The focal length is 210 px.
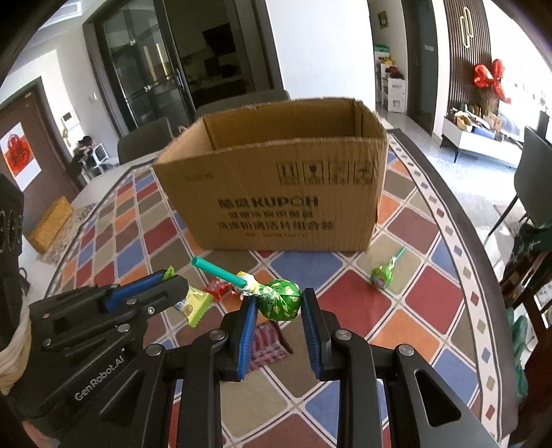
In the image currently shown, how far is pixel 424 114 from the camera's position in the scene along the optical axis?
2.12 metres

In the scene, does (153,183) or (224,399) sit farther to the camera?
(153,183)

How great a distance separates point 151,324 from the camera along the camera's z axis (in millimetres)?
228

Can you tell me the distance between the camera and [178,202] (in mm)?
224

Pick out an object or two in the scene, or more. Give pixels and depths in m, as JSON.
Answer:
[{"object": "green lollipop", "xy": [280, 298], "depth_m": 0.107}]

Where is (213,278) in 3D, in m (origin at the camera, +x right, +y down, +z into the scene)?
(-0.085, 0.054, 0.264)

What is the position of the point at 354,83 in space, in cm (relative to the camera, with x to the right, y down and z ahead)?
(48.0, -97.3, 102.5)

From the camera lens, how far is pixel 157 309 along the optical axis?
0.355ft

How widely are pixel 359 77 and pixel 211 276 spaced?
55.47 inches

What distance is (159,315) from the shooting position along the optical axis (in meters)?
0.24

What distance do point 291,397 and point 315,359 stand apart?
0.14 metres

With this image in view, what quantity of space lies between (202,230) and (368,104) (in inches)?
55.42

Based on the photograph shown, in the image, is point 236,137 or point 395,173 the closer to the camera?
point 236,137

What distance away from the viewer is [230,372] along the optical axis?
0.06 meters

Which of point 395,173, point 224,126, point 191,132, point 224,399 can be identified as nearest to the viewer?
point 224,399

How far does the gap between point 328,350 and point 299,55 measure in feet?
4.70

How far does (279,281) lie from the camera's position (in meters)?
0.12

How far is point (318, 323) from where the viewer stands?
0.08 meters
